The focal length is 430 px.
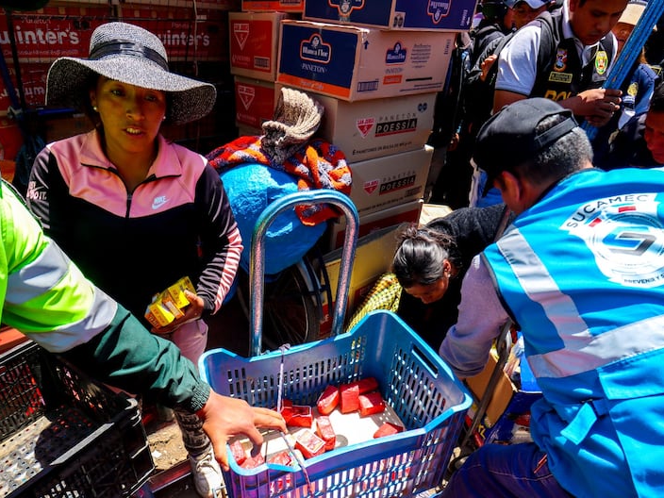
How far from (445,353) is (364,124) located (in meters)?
1.62

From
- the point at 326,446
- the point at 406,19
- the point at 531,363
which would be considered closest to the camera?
the point at 531,363

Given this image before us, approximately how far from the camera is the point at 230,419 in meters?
1.27

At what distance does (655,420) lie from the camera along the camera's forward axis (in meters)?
1.17

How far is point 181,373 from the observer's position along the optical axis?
1186mm

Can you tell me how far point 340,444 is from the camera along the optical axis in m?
1.83

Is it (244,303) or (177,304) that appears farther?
(244,303)

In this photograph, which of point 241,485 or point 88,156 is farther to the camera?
point 88,156

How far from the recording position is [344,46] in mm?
2611

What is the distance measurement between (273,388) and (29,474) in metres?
0.87

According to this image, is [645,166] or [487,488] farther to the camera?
[645,166]

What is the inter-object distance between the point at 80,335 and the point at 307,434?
0.97 metres

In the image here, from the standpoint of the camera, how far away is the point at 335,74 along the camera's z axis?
2695mm

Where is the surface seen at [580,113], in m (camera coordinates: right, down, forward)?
(1.48, -0.82, 2.76)

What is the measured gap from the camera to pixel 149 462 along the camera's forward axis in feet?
3.87

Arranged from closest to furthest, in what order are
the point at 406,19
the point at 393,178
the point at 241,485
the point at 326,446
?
the point at 241,485 → the point at 326,446 → the point at 406,19 → the point at 393,178

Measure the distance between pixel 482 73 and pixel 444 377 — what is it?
3.20 m

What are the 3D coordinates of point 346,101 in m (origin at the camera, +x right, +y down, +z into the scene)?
(0.08, -0.93, 2.71)

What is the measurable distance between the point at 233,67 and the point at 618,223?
3000mm

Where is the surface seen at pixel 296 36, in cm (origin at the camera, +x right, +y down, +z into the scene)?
(-25, -142, 286)

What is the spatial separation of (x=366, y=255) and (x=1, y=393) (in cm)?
220

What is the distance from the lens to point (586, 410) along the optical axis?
4.14 ft

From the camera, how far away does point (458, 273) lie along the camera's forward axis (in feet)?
8.06
